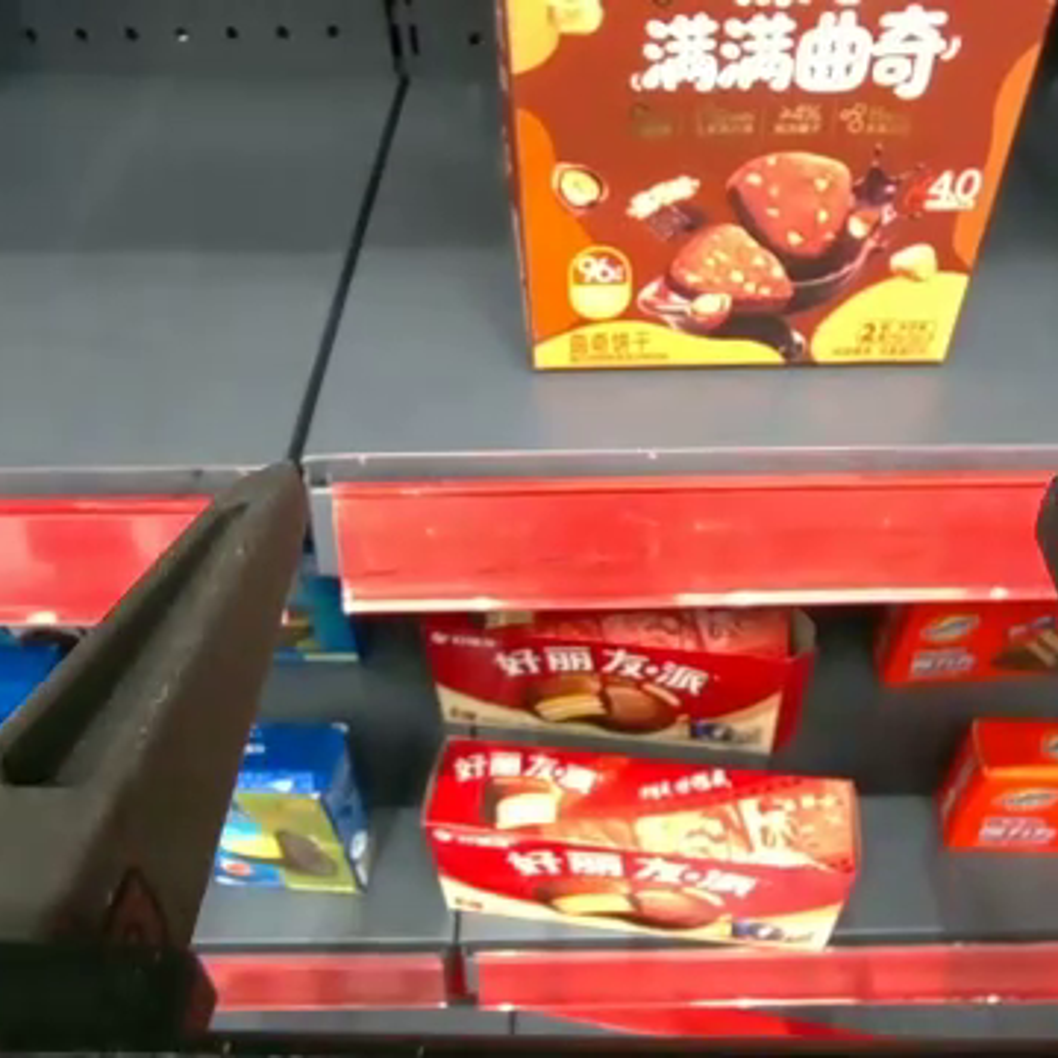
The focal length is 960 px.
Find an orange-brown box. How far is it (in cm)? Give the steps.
Position in the image: (592, 839)
Opposite edges: (423, 822), (856, 869)
Apparent span = sqrt((856 - 423)^2 + (869 - 822)^2) = 436 px
True span ≈ 23.4 cm
Distance = focal length * true span / apparent span = 960 * 23.4 / 436 = 51.5 cm
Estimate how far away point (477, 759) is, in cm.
54.9
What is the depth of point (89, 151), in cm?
43.4
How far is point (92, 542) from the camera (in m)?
0.29
